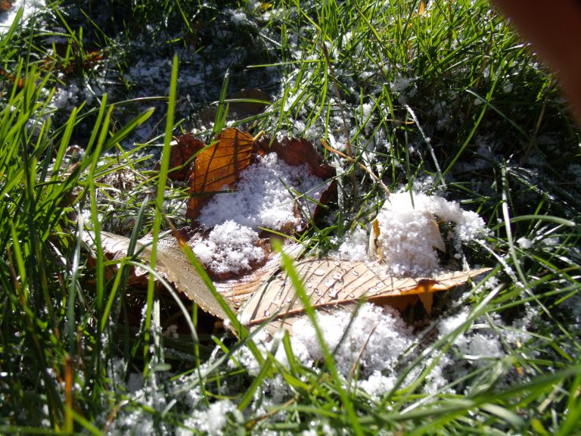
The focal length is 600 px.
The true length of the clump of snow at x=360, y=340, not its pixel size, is 4 cm.
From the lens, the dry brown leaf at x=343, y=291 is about 20 cm away.
